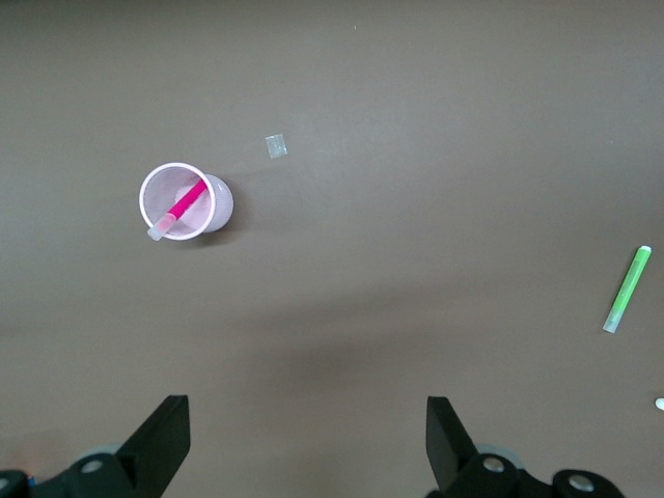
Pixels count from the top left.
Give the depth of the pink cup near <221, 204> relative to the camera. 504 millimeters
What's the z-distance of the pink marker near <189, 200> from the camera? 503 millimeters
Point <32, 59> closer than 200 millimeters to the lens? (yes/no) no
